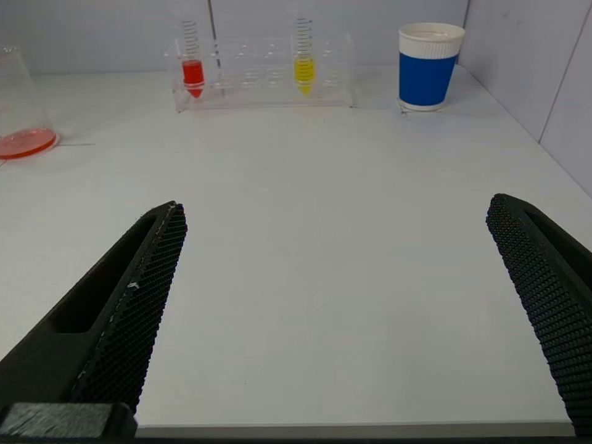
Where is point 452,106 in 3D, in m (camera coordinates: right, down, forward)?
(0.206, -0.152, 0.525)

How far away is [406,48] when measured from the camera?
1.560 feet

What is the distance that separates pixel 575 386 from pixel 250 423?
0.17 metres

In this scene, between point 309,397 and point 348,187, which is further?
point 348,187

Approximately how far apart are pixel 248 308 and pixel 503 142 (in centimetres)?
34.8

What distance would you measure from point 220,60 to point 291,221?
0.44 metres

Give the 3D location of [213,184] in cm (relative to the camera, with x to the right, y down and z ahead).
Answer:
(-8.2, -3.7, 39.9)

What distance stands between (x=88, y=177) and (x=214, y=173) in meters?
0.13

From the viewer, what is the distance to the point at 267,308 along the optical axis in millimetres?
275

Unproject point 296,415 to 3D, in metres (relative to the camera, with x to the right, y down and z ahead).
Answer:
(0.000, 0.104, 0.214)

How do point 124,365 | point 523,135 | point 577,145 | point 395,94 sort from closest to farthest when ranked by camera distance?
point 124,365 → point 577,145 → point 523,135 → point 395,94

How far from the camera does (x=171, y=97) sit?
59.0 cm

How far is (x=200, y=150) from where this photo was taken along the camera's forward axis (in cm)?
45.6

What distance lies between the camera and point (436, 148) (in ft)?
1.44

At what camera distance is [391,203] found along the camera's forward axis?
1.192 feet

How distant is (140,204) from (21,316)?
137 millimetres

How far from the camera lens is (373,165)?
417mm

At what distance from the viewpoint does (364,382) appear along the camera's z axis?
22.8cm

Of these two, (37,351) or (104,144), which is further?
(104,144)

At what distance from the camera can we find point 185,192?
0.39 meters

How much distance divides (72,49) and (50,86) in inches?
2.99

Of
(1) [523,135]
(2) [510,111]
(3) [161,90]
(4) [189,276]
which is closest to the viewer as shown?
(4) [189,276]

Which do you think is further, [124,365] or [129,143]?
[129,143]
